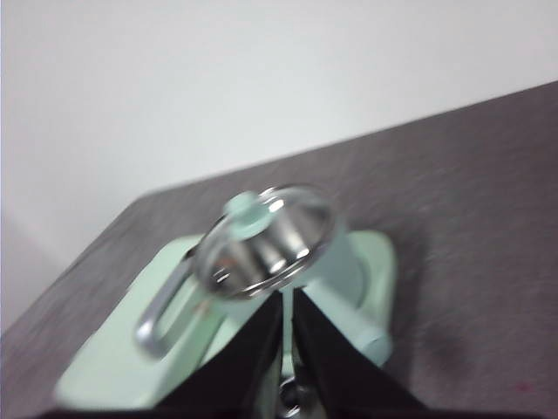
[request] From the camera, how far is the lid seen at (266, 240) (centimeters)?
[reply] about 40.0 centimeters
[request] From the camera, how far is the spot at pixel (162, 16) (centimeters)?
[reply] about 77.5 centimeters
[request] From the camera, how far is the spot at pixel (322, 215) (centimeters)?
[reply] about 38.3 centimeters
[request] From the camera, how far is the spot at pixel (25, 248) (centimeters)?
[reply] about 142.0 centimeters
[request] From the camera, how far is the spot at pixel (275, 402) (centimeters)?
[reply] about 10.3 centimeters
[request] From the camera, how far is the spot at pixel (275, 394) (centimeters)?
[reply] about 10.3 centimeters
